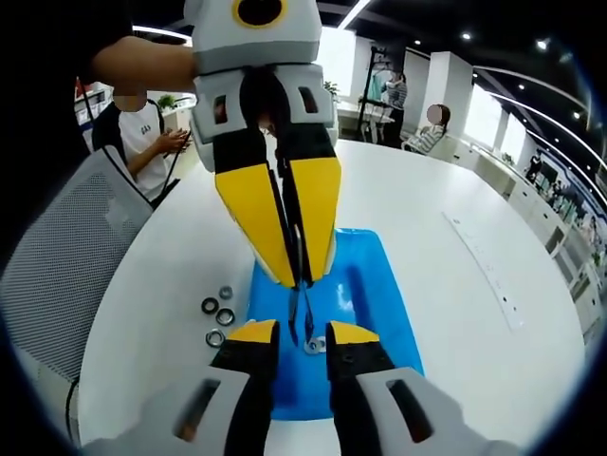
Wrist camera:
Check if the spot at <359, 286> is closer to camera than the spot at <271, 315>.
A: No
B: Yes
A
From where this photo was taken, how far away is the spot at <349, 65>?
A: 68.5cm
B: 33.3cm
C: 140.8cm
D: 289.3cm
D
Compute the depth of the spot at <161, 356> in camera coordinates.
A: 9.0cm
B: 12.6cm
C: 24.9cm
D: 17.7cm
B
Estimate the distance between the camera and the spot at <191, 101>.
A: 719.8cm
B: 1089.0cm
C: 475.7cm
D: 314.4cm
D
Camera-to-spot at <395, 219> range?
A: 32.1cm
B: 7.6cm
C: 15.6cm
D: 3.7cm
A
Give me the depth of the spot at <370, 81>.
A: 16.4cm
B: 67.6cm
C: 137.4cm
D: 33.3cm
C
